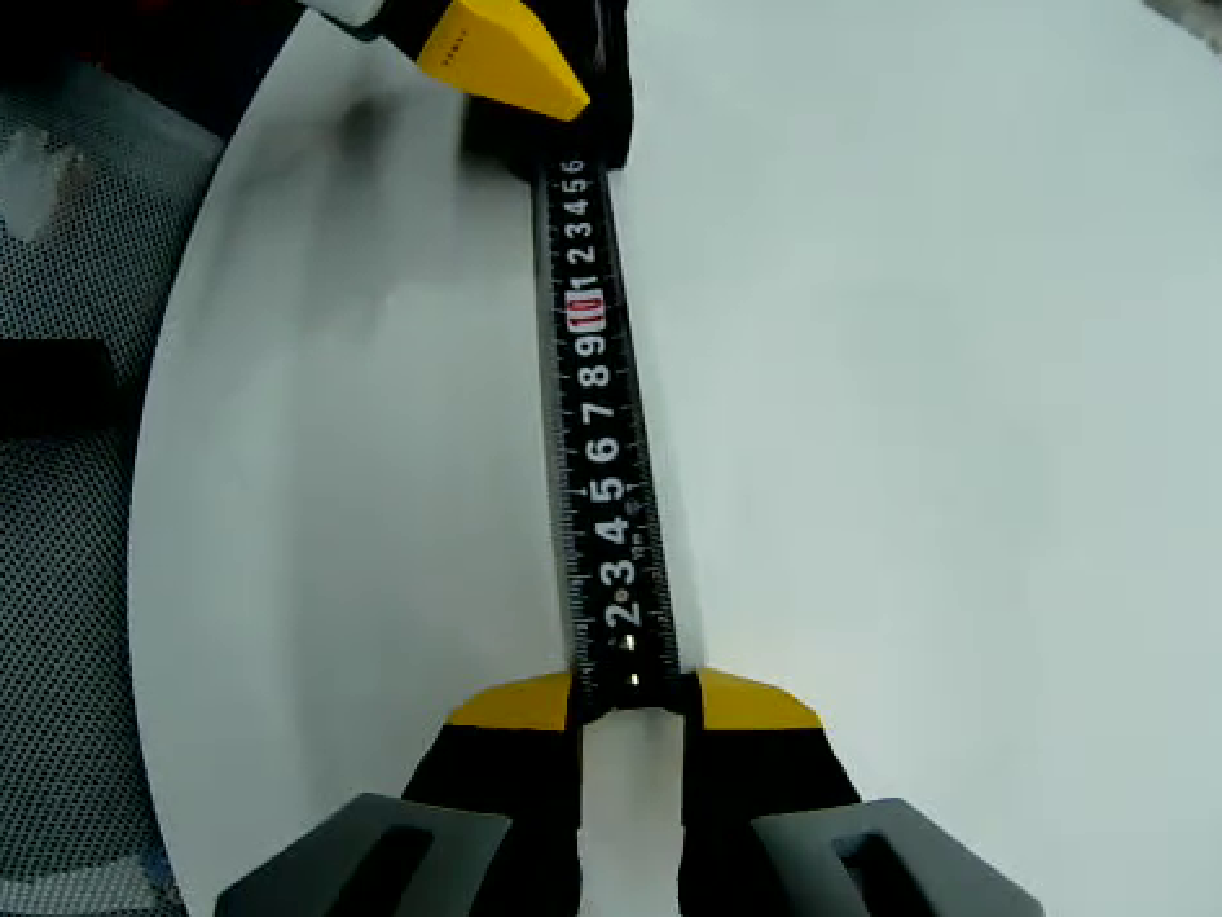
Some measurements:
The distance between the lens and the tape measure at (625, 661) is 10.8 centimeters.
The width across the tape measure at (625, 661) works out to 2.2 centimeters.
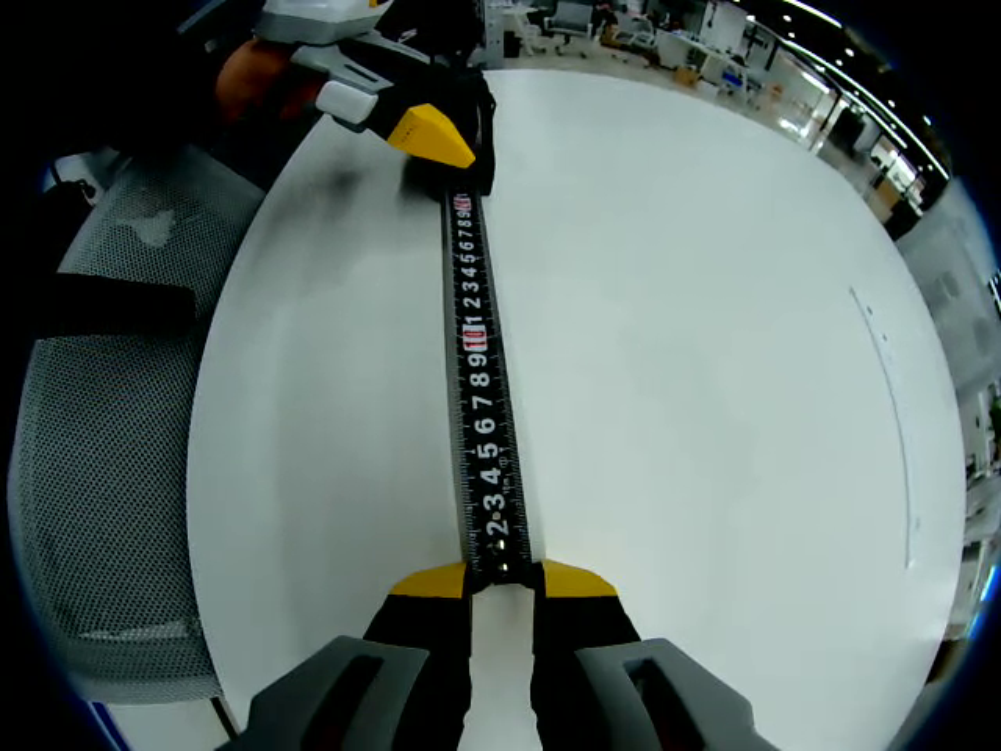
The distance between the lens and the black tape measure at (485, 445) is 12.2 centimeters.
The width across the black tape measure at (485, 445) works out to 2.4 centimeters.
